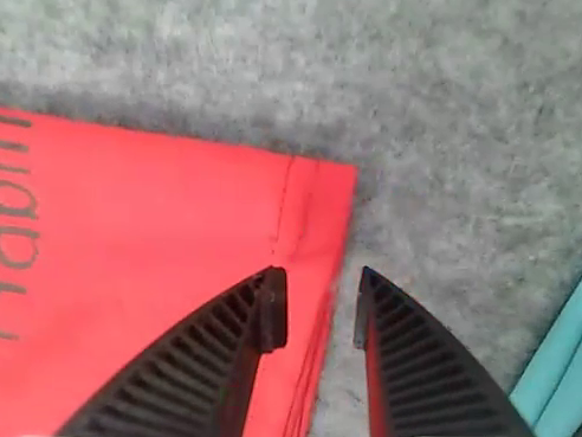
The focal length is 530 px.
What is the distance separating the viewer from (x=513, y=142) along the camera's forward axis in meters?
0.14

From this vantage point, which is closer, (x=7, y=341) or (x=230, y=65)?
(x=230, y=65)

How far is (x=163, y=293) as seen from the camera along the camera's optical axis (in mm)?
147

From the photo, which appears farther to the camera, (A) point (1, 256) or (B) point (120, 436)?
(A) point (1, 256)

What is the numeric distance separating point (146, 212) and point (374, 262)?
0.207 ft

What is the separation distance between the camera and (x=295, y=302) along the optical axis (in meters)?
0.15

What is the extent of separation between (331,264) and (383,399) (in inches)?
2.35

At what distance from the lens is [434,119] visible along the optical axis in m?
0.13

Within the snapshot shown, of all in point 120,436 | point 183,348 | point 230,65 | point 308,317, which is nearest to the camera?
point 120,436

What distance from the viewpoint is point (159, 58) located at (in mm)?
134

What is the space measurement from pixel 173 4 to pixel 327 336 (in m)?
0.10

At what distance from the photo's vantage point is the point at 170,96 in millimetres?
137

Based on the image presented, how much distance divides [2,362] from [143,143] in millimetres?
84

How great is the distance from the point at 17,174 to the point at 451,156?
114 millimetres

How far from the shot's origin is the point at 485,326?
15.6 cm

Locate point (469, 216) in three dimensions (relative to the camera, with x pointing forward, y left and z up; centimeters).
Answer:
(14.3, -4.9, 0.1)

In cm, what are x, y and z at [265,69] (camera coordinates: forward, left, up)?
(13.3, 0.6, 3.7)

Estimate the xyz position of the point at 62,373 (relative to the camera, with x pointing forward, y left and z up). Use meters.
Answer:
(0.163, 0.066, -0.045)

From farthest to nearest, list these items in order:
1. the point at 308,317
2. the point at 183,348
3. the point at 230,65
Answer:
the point at 308,317 > the point at 230,65 > the point at 183,348

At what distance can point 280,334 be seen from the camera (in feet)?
0.41

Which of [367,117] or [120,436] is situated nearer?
[120,436]

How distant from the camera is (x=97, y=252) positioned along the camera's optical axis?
0.14 meters

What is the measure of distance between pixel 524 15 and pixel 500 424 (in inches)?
3.67
